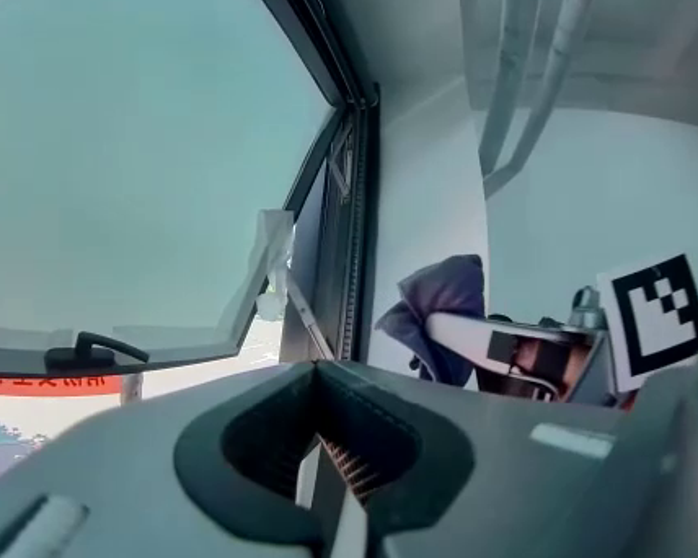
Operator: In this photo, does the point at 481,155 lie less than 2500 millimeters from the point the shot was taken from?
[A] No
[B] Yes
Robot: B
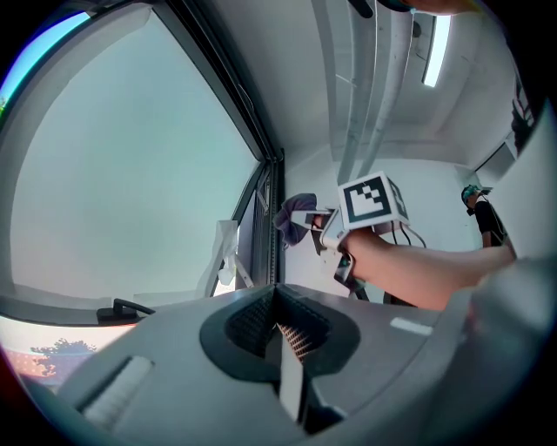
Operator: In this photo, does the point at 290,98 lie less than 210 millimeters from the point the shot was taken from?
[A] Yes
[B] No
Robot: B
